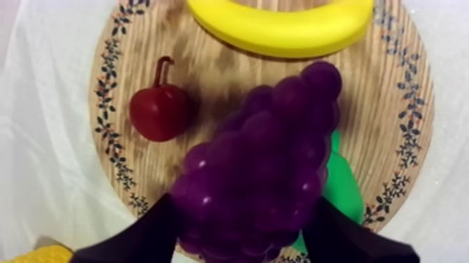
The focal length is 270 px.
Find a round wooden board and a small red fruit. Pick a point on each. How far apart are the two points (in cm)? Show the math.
Round wooden board: pixel (152, 30), depth ≈ 23.2 cm
Small red fruit: pixel (158, 108), depth ≈ 20.4 cm
Offset in the image plane ≈ 7.9 cm
Depth offset = 23.2 - 20.4 = 2.8 cm
Straight-line distance = √(offset in the image plane² + depth offset²) = √(7.9² + 2.8²) = 8.4 cm
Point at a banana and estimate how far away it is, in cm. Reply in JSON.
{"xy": [310, 33], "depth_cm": 18.3}
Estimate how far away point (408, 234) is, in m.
0.223
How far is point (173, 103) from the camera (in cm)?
20.9
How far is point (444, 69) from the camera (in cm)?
18.5
